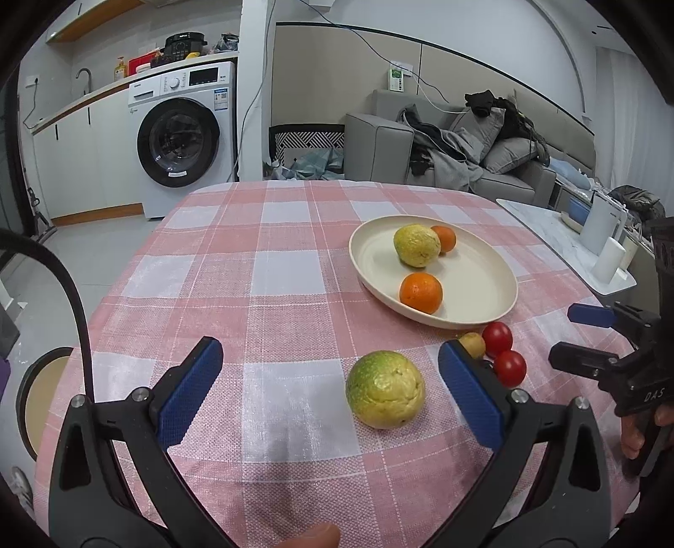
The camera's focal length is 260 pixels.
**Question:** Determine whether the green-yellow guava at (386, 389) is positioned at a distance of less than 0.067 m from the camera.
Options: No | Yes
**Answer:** No

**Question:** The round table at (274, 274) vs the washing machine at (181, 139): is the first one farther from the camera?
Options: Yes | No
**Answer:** No

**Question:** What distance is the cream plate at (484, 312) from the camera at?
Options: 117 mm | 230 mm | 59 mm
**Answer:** 230 mm

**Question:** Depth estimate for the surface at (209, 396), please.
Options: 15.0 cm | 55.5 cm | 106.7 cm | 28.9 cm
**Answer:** 15.0 cm

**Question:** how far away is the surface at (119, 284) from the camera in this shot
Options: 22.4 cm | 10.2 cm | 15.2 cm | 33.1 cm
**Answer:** 22.4 cm

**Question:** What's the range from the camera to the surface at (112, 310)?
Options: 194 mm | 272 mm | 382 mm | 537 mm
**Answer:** 194 mm

